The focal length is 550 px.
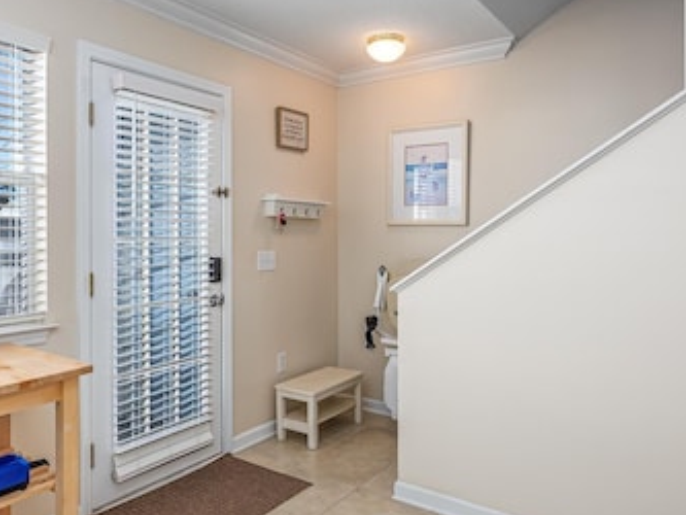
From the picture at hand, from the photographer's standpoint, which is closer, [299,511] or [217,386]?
[299,511]

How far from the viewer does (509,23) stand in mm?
3265

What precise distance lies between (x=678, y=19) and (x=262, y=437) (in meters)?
3.31

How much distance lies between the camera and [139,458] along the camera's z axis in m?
2.68

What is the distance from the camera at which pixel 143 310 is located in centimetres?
271

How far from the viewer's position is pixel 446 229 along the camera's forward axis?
150 inches

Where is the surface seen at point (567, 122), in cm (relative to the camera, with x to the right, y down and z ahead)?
(133, -81, 338)

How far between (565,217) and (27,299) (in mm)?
2222

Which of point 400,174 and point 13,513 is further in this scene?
point 400,174

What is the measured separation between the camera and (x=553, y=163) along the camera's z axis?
3442 millimetres

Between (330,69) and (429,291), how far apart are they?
6.96 feet

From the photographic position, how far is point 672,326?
2.10m

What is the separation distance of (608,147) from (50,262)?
2.31 metres

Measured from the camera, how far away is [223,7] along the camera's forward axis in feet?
9.49

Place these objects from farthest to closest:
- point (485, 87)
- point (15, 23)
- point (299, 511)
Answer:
point (485, 87) → point (299, 511) → point (15, 23)

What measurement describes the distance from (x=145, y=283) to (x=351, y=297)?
5.85 feet

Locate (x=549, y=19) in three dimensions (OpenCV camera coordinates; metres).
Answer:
(1.23, -1.45, 3.41)

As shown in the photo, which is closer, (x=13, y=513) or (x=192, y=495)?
(x=13, y=513)

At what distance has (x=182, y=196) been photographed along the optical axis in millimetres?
2905

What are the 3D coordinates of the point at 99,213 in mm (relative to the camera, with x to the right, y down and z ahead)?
(-1131, -207, 2470)

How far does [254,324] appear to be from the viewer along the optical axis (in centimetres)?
341

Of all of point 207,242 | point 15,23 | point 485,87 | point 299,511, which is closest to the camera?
point 15,23

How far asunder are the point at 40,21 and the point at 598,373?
2.68 meters
